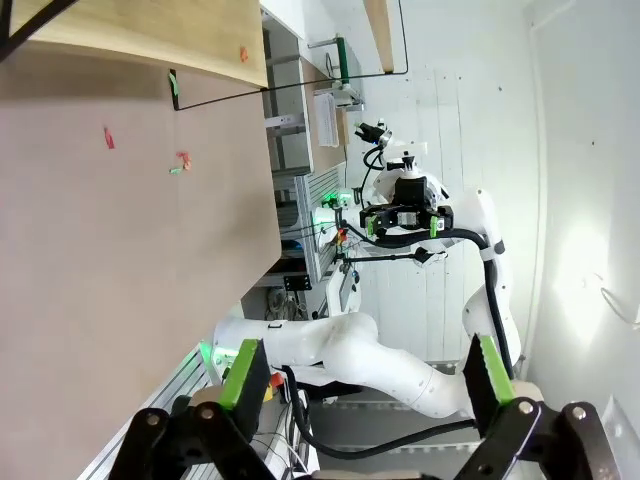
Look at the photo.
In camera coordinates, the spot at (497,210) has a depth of 11.0 feet.
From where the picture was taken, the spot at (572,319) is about 8.4 feet away.
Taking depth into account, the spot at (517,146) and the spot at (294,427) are 10.7 feet apart.
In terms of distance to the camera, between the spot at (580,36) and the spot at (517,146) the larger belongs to the spot at (517,146).
